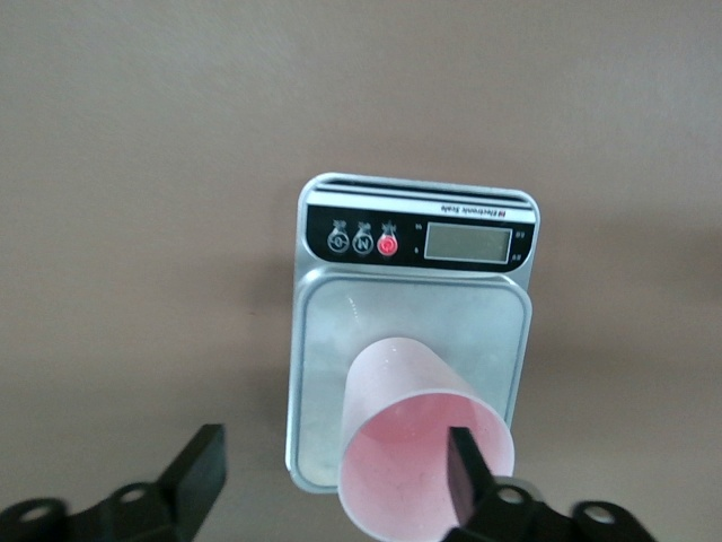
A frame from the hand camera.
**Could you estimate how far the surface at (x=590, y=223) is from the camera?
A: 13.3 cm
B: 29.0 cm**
B

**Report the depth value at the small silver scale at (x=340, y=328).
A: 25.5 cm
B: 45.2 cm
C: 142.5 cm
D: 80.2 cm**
A

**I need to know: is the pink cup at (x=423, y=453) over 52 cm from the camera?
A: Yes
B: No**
B

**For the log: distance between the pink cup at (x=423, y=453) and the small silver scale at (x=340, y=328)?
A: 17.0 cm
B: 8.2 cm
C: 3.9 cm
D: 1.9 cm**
B

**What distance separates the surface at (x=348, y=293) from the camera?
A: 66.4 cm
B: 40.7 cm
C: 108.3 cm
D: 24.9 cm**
D

